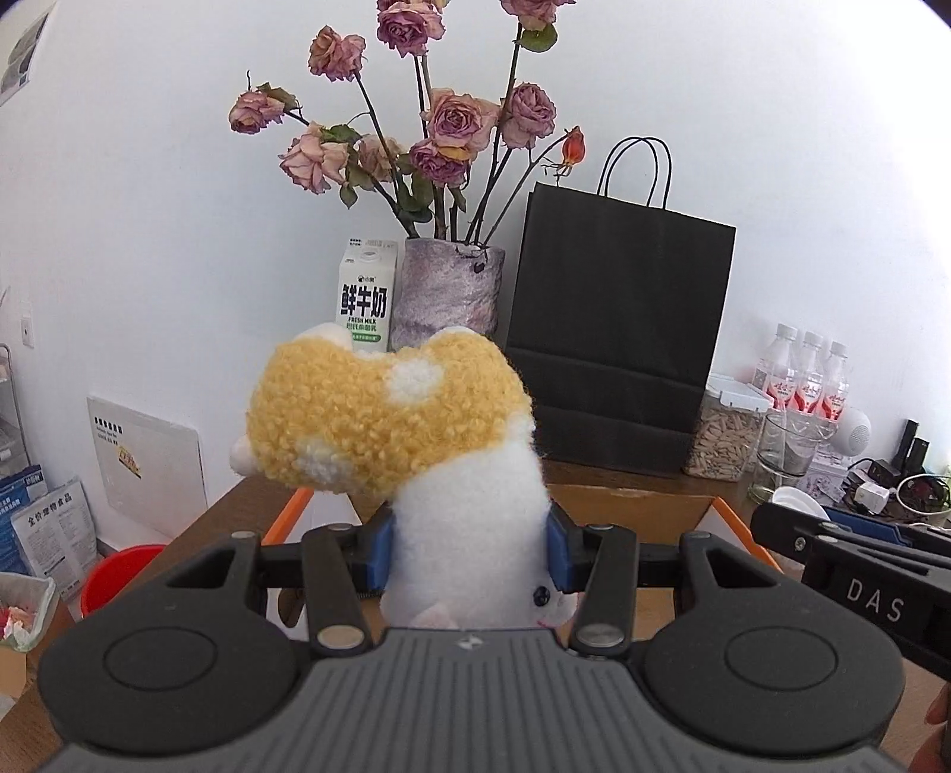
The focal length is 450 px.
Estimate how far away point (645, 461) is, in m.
0.53
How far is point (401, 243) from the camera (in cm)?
60.8
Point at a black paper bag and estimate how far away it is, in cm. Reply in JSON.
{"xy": [619, 285], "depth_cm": 48.9}
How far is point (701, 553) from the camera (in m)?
0.09
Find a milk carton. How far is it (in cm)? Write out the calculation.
Position in the image: (368, 267)
Opposite edges: (337, 292), (392, 297)
Apparent size = √((392 − 337)² + (297 − 292)²) = 55 px
Physical size ≈ 7.1 cm
Depth = focal length × physical size / apparent size = 450 × 7.1 / 55 = 58.1 cm
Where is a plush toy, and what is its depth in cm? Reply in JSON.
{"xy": [431, 427], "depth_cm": 13.2}
